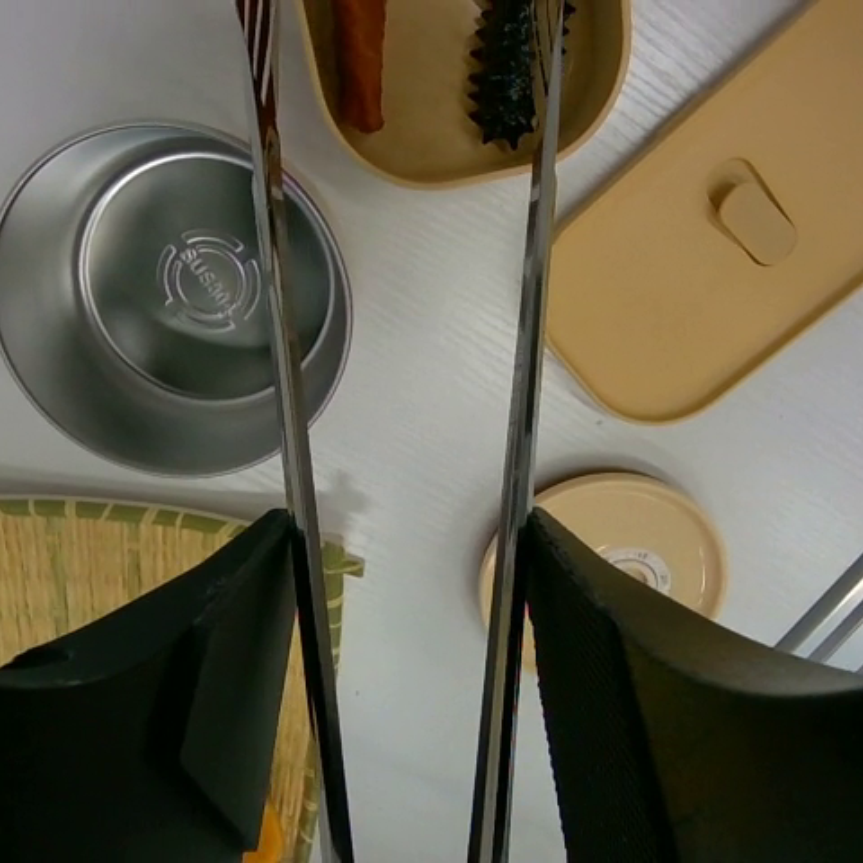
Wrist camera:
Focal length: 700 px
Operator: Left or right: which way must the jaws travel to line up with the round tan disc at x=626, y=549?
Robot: Right.
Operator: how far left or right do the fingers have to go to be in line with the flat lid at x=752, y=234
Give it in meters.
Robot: Right: 0.137 meters.
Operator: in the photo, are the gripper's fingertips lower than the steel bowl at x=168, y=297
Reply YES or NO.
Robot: YES.
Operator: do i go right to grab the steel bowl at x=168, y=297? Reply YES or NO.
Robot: NO.
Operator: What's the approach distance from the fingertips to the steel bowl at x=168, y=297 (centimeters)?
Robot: 13.7 centimeters.
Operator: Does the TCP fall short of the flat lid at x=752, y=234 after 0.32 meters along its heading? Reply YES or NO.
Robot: NO.
